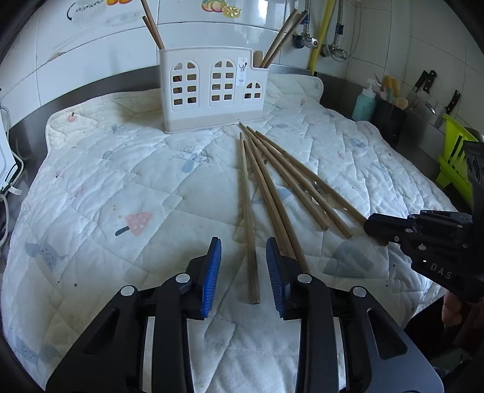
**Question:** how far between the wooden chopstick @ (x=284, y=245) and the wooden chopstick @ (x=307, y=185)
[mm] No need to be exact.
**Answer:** 84 mm

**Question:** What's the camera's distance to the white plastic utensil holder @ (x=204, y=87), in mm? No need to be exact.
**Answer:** 252 mm

